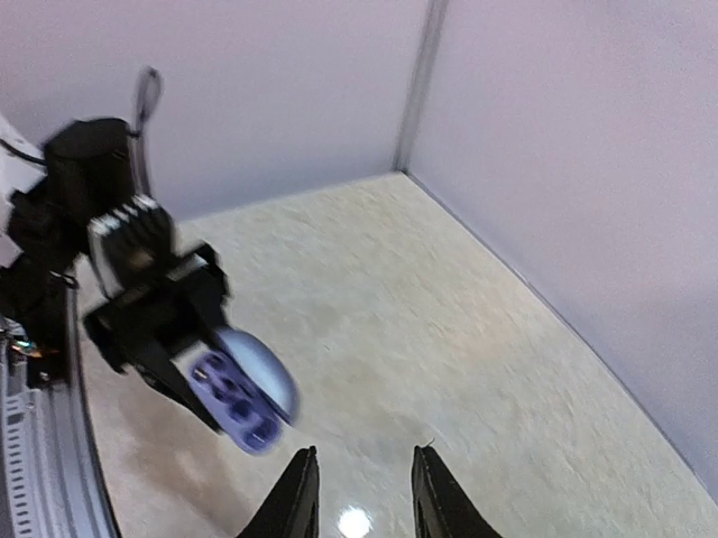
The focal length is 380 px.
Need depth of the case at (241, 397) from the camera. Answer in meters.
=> 0.183 metres.
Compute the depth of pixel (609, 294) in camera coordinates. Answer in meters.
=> 0.523 metres.
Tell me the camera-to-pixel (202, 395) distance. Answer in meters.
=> 0.181 metres.
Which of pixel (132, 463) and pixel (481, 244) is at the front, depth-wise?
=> Pixel (132, 463).
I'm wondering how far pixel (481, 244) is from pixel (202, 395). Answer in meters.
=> 0.632 metres.
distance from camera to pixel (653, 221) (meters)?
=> 0.432 metres.
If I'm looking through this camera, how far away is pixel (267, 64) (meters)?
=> 0.574 metres.
